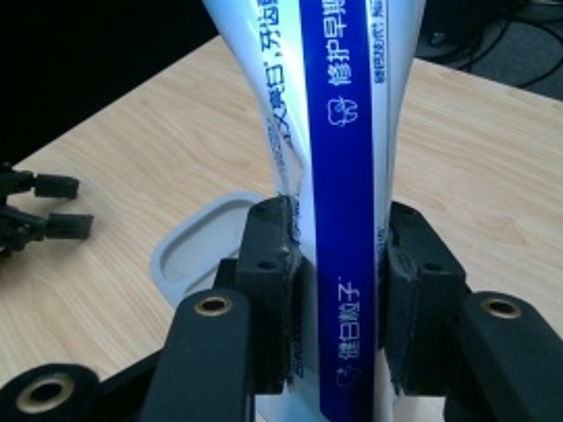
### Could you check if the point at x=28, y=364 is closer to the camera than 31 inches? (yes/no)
Yes

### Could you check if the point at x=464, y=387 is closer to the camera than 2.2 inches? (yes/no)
No

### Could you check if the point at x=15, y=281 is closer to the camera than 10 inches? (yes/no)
No

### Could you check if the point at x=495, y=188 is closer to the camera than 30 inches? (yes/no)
Yes

